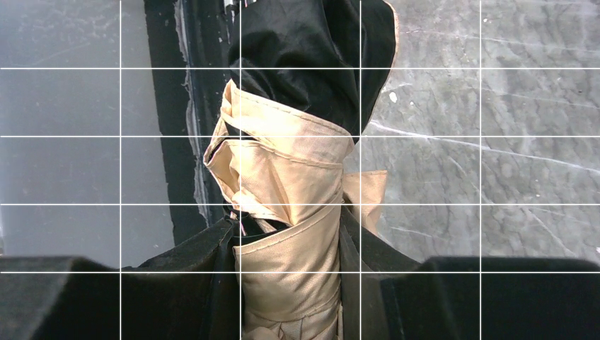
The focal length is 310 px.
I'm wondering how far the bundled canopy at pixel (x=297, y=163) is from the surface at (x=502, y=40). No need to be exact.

0.21 meters

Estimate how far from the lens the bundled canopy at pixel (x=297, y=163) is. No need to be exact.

0.09 meters

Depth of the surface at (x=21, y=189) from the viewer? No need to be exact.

0.47 meters

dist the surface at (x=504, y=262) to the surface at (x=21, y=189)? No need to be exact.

0.64 meters

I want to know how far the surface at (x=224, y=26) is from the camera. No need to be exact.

0.31 meters

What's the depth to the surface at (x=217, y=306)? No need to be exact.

0.08 meters

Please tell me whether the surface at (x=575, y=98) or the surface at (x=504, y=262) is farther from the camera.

the surface at (x=575, y=98)

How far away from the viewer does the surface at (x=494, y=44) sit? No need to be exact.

0.22 meters

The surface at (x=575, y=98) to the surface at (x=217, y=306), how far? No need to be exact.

0.25 meters

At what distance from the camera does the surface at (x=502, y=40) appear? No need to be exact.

0.22 meters

